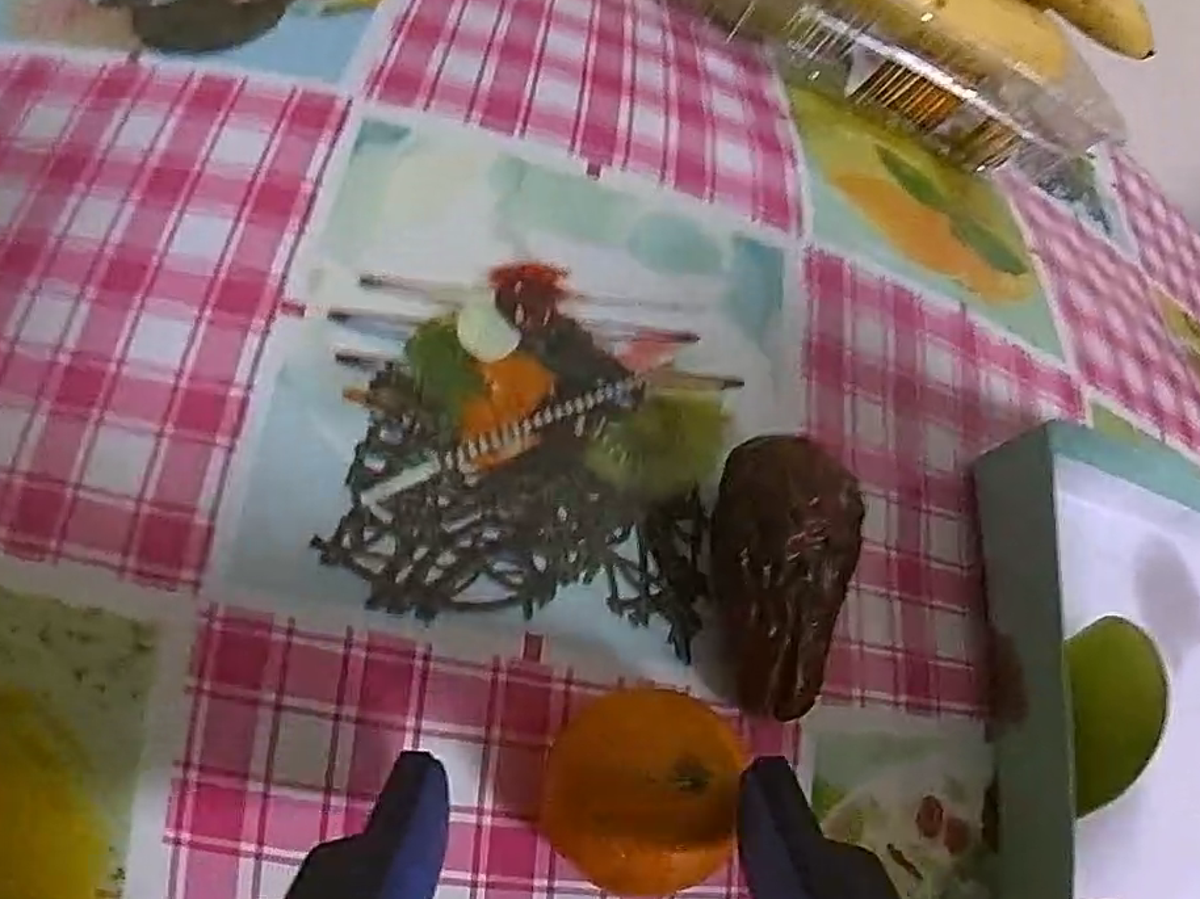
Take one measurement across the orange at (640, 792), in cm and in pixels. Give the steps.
True size ≈ 3.6 cm
Edge pixels: (625, 897), (656, 685)
Size in the image = √((656 - 625)² + (897 - 685)²) = 214 px
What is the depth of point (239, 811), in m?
0.122
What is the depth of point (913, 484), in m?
0.200
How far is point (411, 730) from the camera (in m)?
0.137
